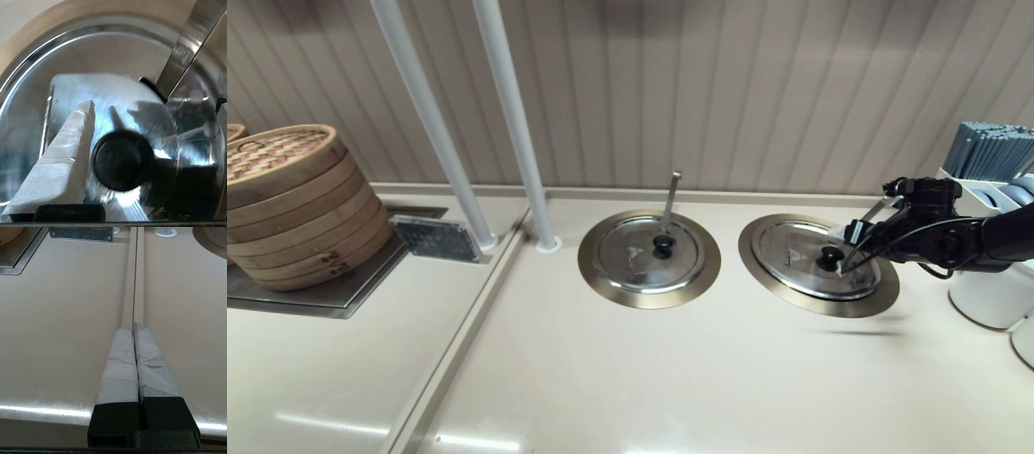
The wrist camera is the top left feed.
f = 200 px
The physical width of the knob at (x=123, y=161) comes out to 3 cm.
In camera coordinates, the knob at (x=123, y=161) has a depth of 10 cm.
